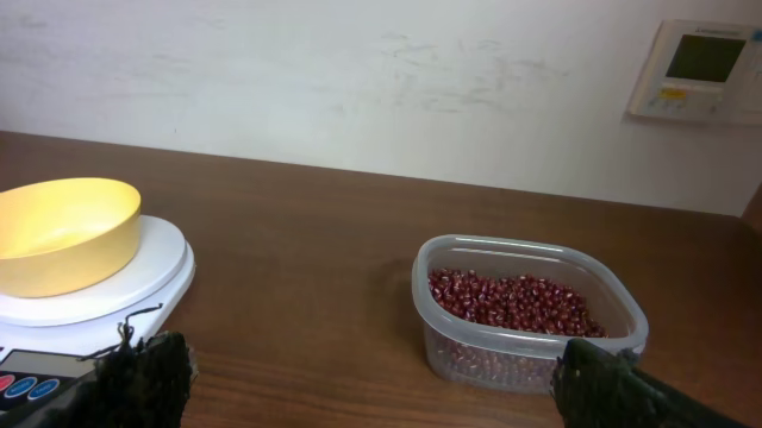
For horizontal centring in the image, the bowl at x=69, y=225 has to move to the right.
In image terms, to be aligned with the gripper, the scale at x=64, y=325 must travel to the right.
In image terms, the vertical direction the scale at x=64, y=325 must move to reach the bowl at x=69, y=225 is up.
